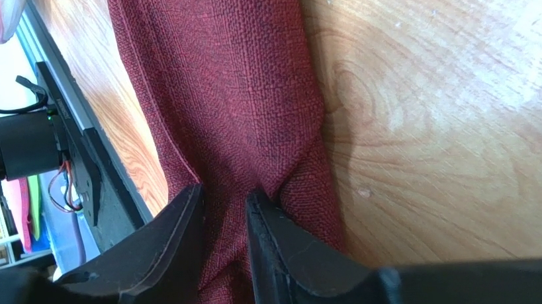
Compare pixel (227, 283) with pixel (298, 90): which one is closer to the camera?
Pixel (298, 90).

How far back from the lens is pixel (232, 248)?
0.155 metres.

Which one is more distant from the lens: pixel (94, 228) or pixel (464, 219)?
Pixel (94, 228).

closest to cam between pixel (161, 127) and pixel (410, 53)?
Pixel (410, 53).

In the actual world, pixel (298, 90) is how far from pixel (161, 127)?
0.061 metres.

